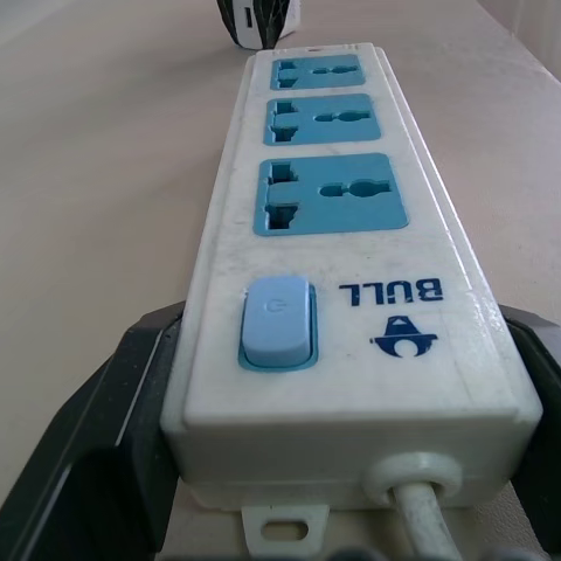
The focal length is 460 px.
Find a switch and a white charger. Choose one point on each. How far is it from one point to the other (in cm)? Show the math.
Switch: at (277, 333), depth: about 7.1 cm
White charger: at (388, 396), depth: about 6.6 cm
Difference in the image plane: about 1.8 cm
Depth difference = 7.1 - 6.6 = 0.5 cm
Distance = sqrt(difference in the image plane^2 + depth difference^2) = sqrt(1.8^2 + 0.5^2) = 1.9 cm
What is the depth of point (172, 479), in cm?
7.1
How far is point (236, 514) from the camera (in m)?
0.09
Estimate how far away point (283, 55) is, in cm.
18.4
